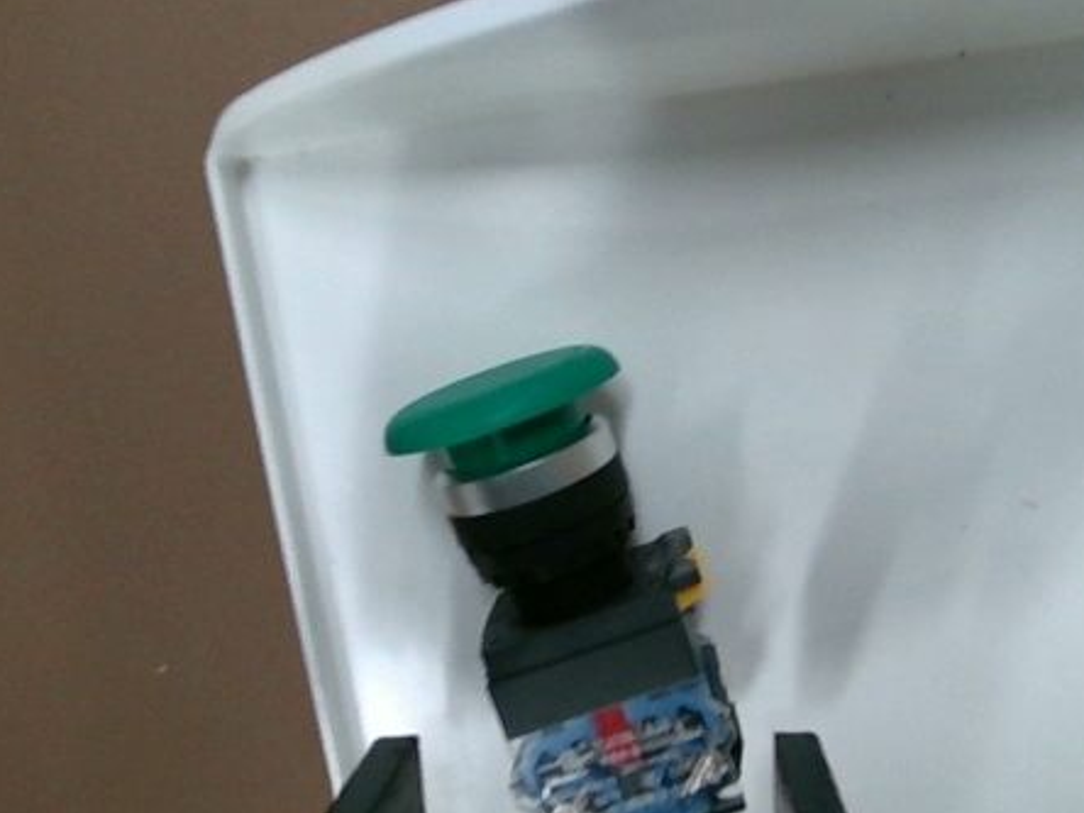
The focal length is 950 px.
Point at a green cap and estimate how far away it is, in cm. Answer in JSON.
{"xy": [501, 416], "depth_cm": 19.4}
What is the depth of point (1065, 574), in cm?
24.3
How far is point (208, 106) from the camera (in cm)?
23.5
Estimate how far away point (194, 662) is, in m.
0.256
